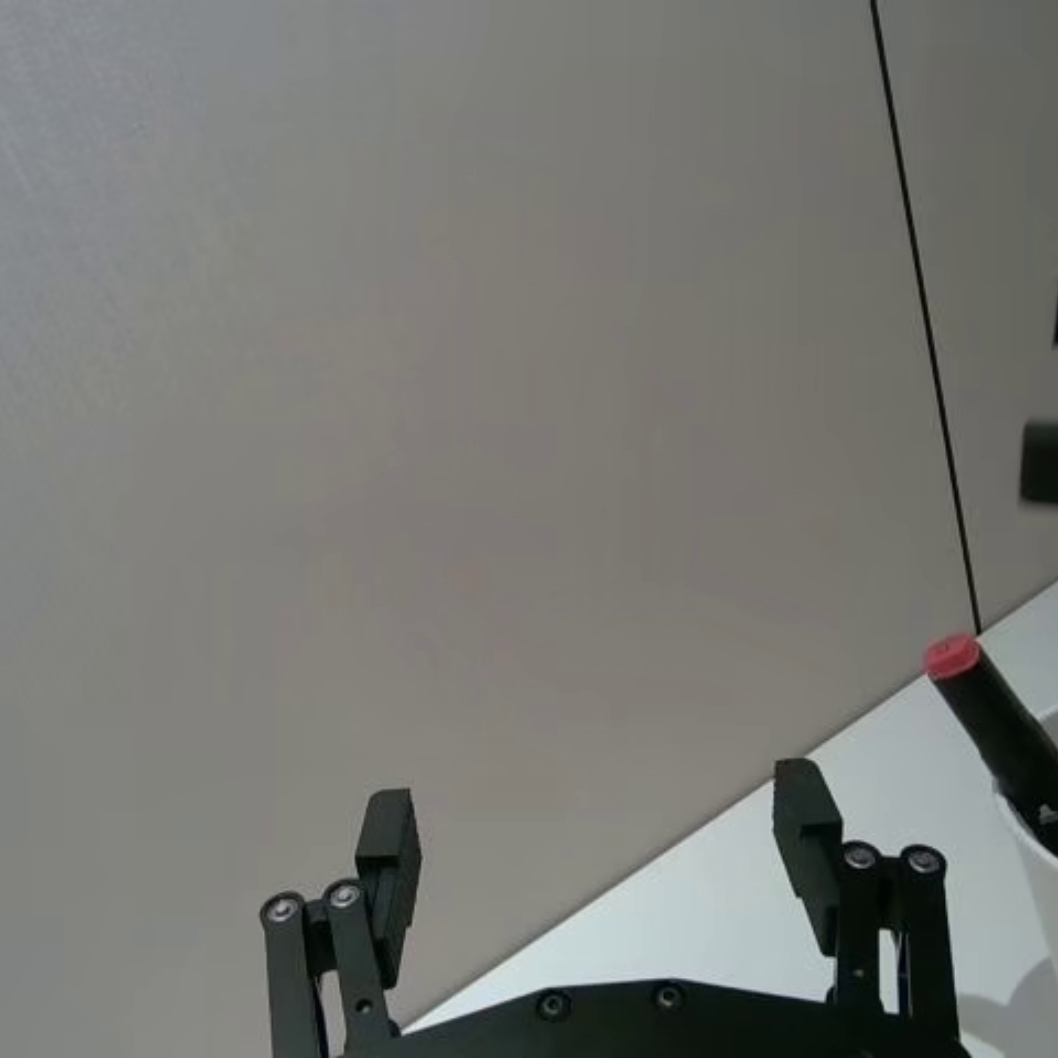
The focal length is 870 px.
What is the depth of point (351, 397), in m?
0.31
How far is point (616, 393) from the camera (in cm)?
36.4
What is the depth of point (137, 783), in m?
0.29
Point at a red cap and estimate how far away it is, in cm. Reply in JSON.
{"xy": [951, 655], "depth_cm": 21.4}
